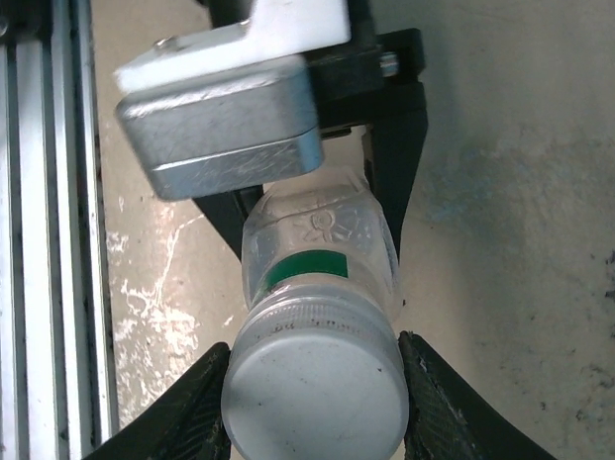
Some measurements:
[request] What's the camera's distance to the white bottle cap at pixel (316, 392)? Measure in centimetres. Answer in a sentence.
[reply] In this image, the depth of the white bottle cap at pixel (316, 392) is roughly 7.8 centimeters.
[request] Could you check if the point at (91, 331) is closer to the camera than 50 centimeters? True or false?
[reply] True.
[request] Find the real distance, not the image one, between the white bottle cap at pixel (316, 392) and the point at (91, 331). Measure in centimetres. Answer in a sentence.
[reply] The estimated distance from the point at (91, 331) to the white bottle cap at pixel (316, 392) is 27.8 centimeters.
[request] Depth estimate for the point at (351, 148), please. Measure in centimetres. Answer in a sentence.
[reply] The point at (351, 148) lies at roughly 29.9 centimeters from the camera.
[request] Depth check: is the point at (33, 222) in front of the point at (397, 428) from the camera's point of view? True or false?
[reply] False.
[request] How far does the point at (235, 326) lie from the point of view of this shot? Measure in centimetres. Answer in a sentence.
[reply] From the viewpoint of this photo, the point at (235, 326) is 28.8 centimeters away.
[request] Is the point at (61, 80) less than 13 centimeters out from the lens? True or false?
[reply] False.
